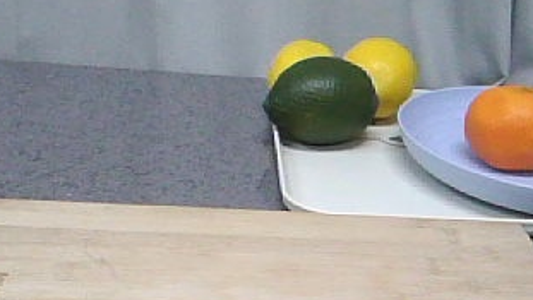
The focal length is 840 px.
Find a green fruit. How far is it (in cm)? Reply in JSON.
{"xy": [319, 103], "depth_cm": 62.3}
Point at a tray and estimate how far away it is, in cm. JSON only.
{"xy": [369, 177], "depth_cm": 61.9}
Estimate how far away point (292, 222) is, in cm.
50.8
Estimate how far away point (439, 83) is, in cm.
83.6
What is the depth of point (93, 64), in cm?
79.5
